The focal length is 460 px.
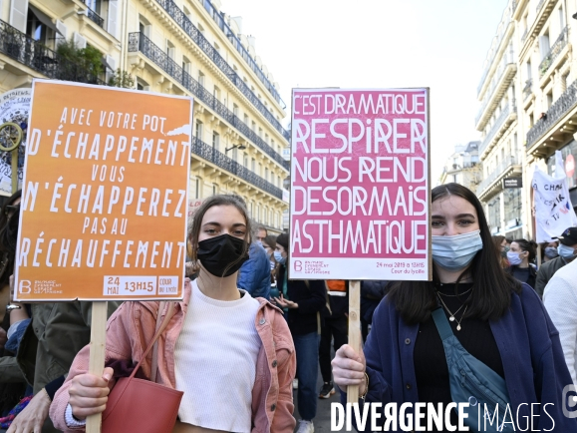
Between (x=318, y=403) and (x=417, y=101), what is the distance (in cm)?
452

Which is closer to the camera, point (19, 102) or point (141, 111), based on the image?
point (141, 111)

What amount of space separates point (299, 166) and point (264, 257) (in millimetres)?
3143

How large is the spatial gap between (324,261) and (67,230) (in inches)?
43.5

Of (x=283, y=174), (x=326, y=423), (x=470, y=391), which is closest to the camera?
(x=470, y=391)

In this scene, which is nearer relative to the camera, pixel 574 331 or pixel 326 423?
pixel 574 331

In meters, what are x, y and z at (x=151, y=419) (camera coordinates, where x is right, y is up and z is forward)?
(-0.52, -0.77, 1.73)

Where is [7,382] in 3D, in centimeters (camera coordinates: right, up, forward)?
(-163, -96, 265)

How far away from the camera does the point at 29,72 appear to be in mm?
14710

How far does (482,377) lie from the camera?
1884 millimetres

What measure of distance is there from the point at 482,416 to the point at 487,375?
0.17 metres

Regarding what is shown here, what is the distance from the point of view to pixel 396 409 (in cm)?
202

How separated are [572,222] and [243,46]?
1419 inches

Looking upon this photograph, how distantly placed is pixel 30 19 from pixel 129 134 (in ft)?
57.2

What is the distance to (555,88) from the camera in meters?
22.0

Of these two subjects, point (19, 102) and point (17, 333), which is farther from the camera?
point (19, 102)

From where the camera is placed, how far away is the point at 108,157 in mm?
1989

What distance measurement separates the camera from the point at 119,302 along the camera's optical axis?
2464 mm

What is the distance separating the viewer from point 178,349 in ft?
6.69

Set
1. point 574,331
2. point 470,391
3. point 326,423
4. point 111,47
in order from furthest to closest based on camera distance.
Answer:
point 111,47 → point 326,423 → point 574,331 → point 470,391

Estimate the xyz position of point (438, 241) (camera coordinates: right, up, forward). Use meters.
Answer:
(0.71, -0.12, 2.15)

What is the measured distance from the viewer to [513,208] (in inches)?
1301

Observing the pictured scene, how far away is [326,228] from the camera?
2077 millimetres
